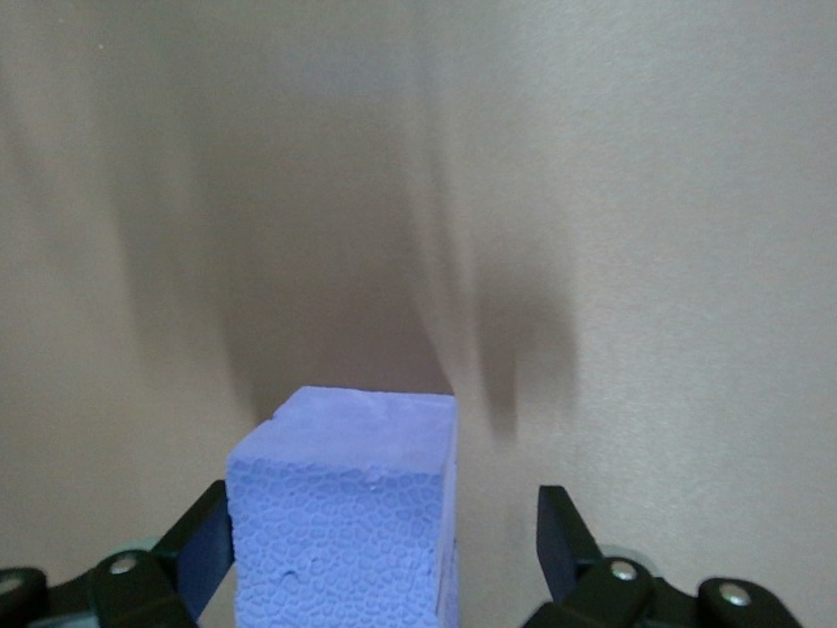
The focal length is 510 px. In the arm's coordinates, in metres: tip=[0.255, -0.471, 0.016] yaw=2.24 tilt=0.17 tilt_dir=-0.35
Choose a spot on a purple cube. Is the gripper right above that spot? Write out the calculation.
Purple cube: pixel (347, 512)
Where the gripper would land: (390, 511)
Error right in the picture ≈ -0.002 m
Error up in the picture ≈ 0.021 m
Picture right, in the arm's axes = (cos(yaw), sin(yaw)) = (cos(2.24), sin(2.24)) = (-0.620, 0.784)
Picture up, in the arm's axes = (-sin(yaw), cos(yaw)) = (-0.784, -0.620)
Move = error right * picture right + error up * picture up = -0.002 * (-0.620, 0.784) + 0.021 * (-0.784, -0.620) = (-0.015, -0.015) m
Goal = tip + move = (0.255, -0.471) + (-0.015, -0.015) = (0.240, -0.486) m
Length of the move = sqrt((-0.015)^2 + (-0.015)^2) = 0.021 m
Lined up (within 0.02 m)? 0.021 >= 0.02, so no
